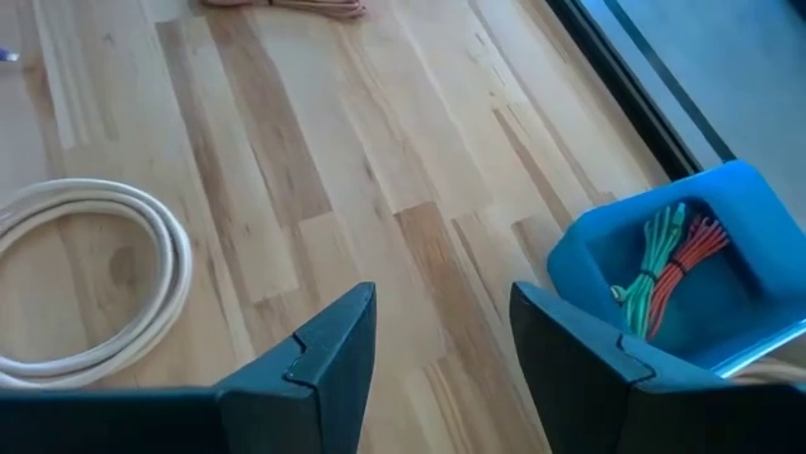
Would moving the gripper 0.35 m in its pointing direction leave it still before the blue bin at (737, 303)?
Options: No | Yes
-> No
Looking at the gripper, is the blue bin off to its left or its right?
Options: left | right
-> right
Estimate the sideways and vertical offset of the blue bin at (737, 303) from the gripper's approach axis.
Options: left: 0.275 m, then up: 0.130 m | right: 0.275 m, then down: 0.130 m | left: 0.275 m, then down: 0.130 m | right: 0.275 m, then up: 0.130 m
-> right: 0.275 m, then down: 0.130 m
